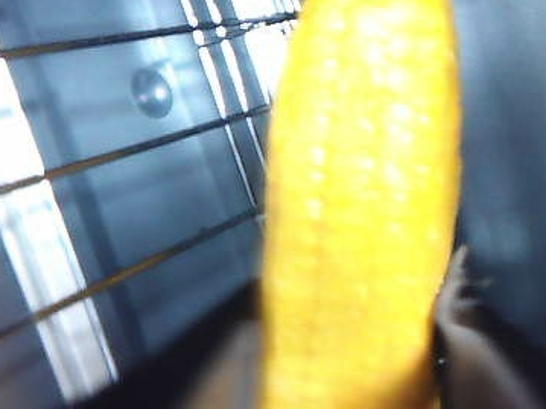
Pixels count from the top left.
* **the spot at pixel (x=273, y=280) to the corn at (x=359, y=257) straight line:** 15 millimetres
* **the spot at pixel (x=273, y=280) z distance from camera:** 113 millimetres
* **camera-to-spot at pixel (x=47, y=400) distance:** 204 millimetres
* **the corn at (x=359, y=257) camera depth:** 108 millimetres
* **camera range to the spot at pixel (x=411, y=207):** 108 millimetres
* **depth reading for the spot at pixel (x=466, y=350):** 108 millimetres
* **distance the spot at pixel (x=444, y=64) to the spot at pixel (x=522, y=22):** 173 millimetres
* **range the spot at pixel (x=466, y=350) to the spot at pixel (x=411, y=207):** 24 millimetres
